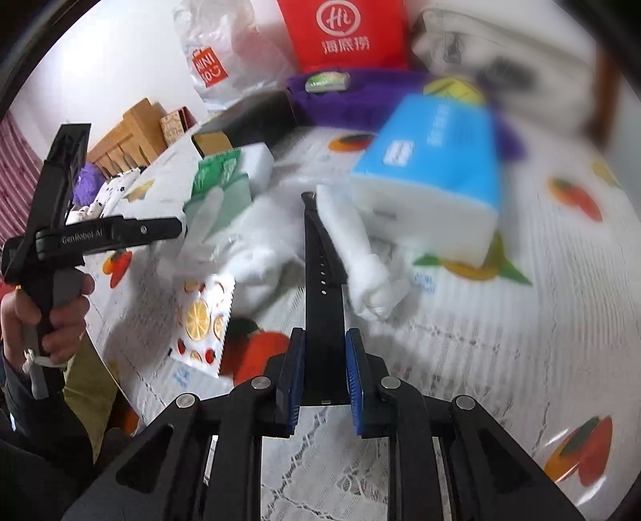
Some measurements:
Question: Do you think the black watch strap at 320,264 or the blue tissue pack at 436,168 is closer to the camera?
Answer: blue tissue pack

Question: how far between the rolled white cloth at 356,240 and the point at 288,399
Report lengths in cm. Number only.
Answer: 9.1

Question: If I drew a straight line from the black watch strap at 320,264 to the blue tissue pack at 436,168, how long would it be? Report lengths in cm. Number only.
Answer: 8.9

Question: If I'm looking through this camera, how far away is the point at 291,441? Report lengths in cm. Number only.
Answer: 11.0

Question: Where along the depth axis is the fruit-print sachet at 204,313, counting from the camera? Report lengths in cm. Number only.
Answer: 14.0

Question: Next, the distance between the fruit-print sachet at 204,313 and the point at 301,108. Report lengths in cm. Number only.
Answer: 28.5

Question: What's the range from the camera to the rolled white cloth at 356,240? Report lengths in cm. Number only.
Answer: 13.5

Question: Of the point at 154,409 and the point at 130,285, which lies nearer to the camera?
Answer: point at 154,409

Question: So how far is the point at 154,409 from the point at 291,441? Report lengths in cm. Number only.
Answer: 11.2

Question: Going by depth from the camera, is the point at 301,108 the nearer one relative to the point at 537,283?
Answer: No.

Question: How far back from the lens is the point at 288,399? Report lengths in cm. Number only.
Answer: 7.1

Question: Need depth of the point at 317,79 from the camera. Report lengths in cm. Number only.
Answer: 34.5

